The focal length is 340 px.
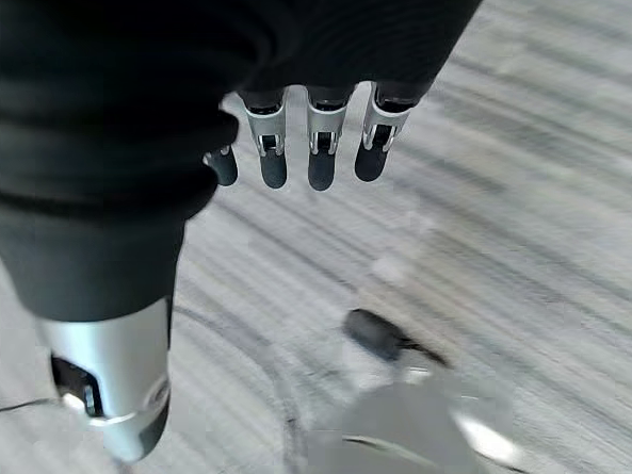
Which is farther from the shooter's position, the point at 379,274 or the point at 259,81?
the point at 379,274

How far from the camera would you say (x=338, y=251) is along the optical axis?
2.191 feet

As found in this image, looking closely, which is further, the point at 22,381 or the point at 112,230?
the point at 22,381

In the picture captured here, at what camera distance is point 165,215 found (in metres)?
0.068

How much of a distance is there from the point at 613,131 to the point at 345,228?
0.488 metres

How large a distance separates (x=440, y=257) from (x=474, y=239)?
0.216 feet

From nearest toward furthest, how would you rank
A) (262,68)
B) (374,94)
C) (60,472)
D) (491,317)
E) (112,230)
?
(112,230), (262,68), (374,94), (491,317), (60,472)

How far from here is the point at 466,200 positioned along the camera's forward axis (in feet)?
2.113

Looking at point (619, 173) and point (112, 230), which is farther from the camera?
point (619, 173)

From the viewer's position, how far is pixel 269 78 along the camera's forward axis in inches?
3.49

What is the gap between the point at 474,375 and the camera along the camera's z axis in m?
0.557

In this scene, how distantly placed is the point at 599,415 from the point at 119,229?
2.300 feet

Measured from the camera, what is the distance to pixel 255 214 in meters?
0.731

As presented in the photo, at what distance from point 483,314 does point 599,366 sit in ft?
0.572

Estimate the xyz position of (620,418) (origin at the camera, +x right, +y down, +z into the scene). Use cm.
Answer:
(45.3, 27.0, 50.6)

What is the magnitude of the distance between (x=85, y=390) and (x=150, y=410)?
19mm

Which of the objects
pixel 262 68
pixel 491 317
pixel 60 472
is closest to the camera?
pixel 262 68

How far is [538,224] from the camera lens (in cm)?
60.9

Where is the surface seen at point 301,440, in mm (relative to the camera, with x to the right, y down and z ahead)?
(-27, 367, 580)

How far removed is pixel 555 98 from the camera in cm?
66.3

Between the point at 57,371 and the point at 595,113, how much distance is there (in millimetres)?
831

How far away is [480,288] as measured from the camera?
596mm

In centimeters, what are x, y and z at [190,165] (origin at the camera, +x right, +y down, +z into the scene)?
(-2.7, -1.5, 7.0)
